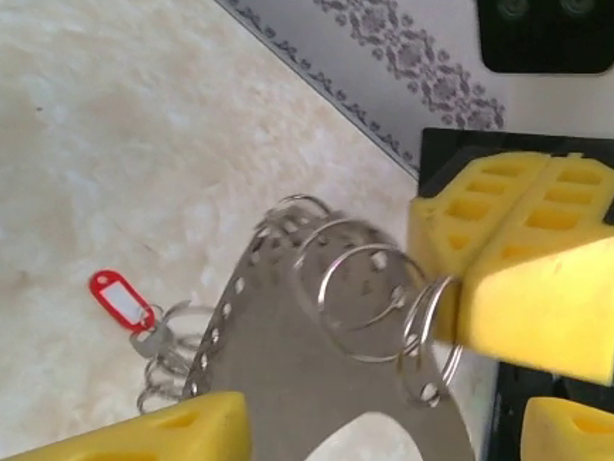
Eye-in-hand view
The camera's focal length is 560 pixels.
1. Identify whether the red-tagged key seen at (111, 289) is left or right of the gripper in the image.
left
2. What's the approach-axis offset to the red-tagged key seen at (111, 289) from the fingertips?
22.8 centimeters
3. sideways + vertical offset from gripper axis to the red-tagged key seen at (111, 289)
left by 17.6 centimeters, then down by 12.3 centimeters
